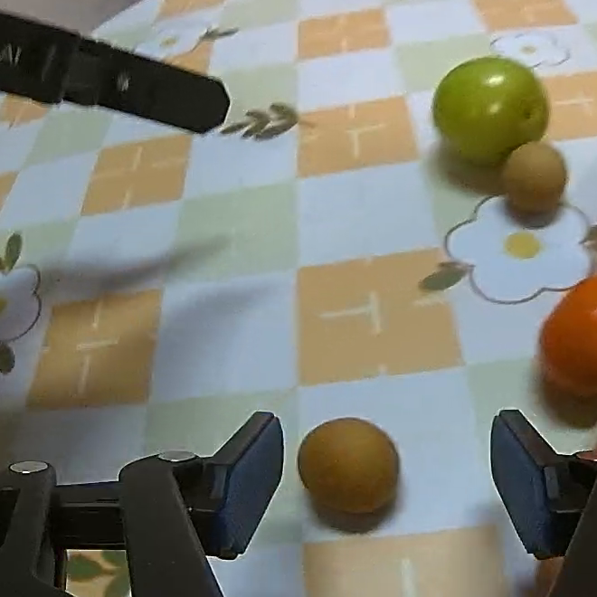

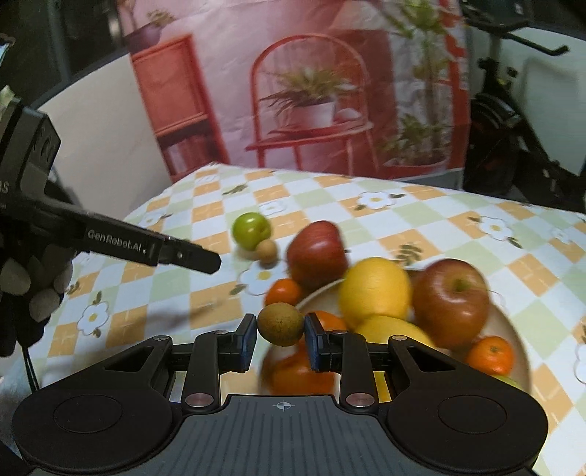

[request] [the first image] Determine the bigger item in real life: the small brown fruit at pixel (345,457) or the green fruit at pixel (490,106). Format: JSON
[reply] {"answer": "green fruit"}
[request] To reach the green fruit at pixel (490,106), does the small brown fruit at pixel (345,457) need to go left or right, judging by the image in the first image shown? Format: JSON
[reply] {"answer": "right"}
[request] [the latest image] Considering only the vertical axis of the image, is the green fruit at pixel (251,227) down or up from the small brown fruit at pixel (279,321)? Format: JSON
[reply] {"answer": "up"}
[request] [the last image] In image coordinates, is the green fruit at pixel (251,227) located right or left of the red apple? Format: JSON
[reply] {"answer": "left"}
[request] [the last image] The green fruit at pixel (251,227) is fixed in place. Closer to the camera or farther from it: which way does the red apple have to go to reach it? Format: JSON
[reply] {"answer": "farther"}
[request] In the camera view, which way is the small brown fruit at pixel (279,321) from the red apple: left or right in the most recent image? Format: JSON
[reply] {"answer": "left"}
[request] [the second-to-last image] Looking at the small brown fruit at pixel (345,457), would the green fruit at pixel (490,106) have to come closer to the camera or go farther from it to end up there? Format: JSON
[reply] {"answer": "closer"}
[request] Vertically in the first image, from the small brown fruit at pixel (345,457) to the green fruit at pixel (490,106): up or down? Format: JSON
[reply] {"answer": "up"}
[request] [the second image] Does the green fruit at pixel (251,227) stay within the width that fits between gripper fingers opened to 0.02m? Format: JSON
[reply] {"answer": false}
